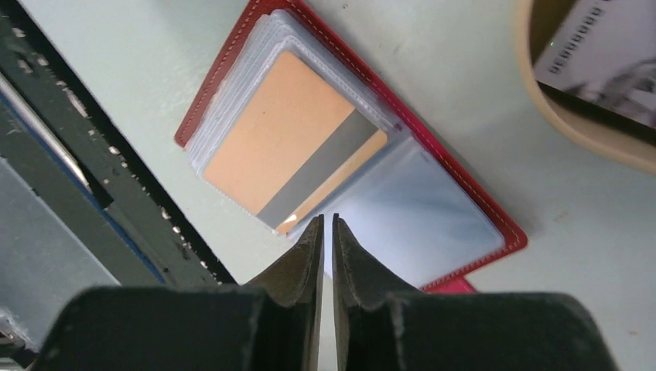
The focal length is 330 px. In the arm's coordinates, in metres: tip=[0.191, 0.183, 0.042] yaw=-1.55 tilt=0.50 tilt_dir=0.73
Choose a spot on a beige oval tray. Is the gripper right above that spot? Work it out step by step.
Beige oval tray: at (611, 143)
Spot straight below the gripper: (339, 203)
Error right in the image: about 0.085 m
Error up in the image: about 0.055 m
Image right, in the arm's axes = (cos(yaw), sin(yaw)) = (cos(-1.55), sin(-1.55)) = (0.021, -1.000)
Image up, in the arm's axes = (-sin(yaw), cos(yaw)) = (1.000, 0.021)
Move = error right * image right + error up * image up = 0.085 * (0.021, -1.000) + 0.055 * (1.000, 0.021) = (0.057, -0.084) m
New position = tip + move = (0.191, 0.183) + (0.057, -0.084) = (0.248, 0.099) m
Distance to move = sqrt(0.057^2 + (-0.084)^2) = 0.102 m
Lined up (within 0.02 m)? 0.102 >= 0.02, so no
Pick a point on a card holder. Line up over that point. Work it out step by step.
Card holder: at (408, 135)
Spot straight below the gripper: (339, 203)
Error right in the image: about 0.028 m
Error up in the image: about 0.037 m
Image right, in the arm's axes = (cos(yaw), sin(yaw)) = (cos(-1.55), sin(-1.55)) = (0.021, -1.000)
Image up, in the arm's axes = (-sin(yaw), cos(yaw)) = (1.000, 0.021)
Move = error right * image right + error up * image up = 0.028 * (0.021, -1.000) + 0.037 * (1.000, 0.021) = (0.038, -0.027) m
New position = tip + move = (0.191, 0.183) + (0.038, -0.027) = (0.229, 0.156) m
Distance to move = sqrt(0.038^2 + (-0.027)^2) = 0.047 m
Lined up before moving (within 0.02 m)? 0.047 >= 0.02, so no
